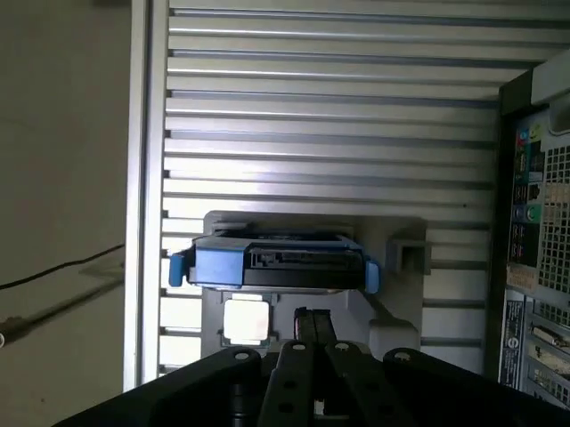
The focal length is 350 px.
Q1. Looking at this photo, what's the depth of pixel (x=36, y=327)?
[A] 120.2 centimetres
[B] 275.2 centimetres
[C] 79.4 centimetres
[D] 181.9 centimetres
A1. [A] 120.2 centimetres

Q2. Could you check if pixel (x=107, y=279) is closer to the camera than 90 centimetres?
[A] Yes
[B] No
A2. [B] No

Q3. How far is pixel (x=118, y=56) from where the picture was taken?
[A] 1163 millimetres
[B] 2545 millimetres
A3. [A] 1163 millimetres

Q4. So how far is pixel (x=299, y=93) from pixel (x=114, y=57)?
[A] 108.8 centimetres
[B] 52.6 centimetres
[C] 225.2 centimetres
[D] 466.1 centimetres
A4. [A] 108.8 centimetres

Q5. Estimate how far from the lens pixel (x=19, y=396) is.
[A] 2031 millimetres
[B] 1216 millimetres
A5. [B] 1216 millimetres

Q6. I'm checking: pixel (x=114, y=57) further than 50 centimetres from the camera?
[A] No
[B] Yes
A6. [B] Yes

